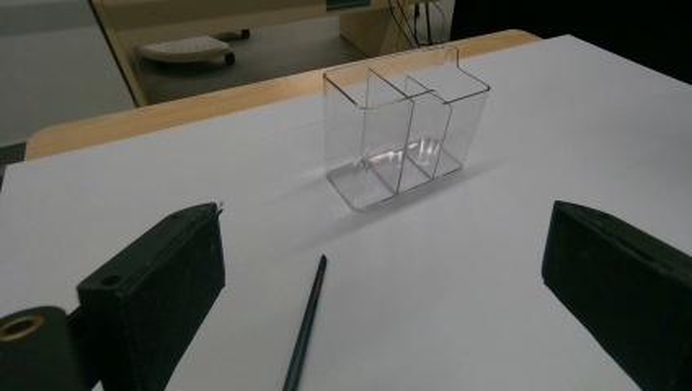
Could a parallel gripper set to 7 centimetres close around the organiser?
Answer: No
Tell me the distance from the viewpoint to the organiser. Round it.
Answer: 24 centimetres
